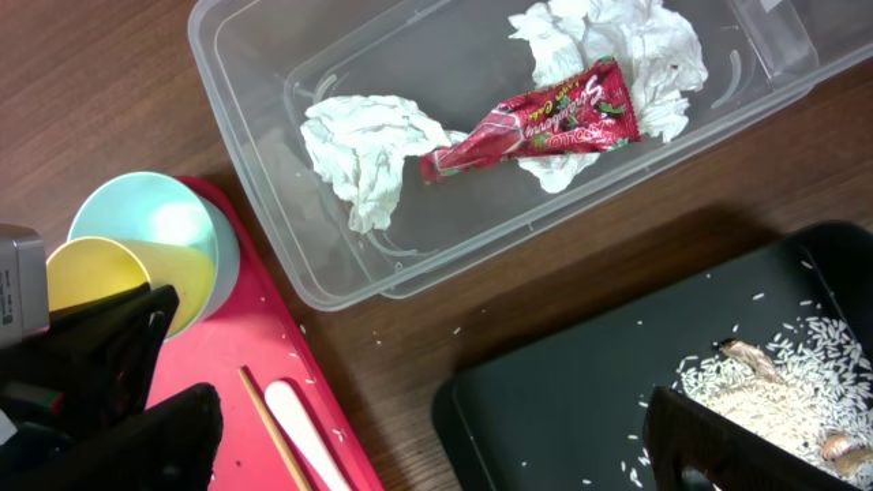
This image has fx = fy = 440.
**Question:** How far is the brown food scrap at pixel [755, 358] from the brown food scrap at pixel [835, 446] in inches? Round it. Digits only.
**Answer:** 3

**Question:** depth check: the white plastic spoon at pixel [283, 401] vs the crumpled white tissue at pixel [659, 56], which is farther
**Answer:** white plastic spoon

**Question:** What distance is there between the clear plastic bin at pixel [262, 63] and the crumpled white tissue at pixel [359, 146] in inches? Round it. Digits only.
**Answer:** 3

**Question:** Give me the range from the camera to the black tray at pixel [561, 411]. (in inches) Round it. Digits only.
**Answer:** 12

